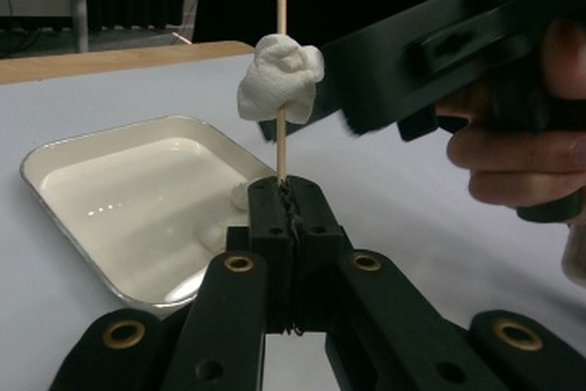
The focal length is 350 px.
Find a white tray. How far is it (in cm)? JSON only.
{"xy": [65, 153], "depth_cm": 24.4}
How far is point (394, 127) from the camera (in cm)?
45.1
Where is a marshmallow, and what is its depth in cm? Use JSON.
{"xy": [279, 77], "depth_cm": 10.7}
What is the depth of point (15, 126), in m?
0.274
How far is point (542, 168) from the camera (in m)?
0.137
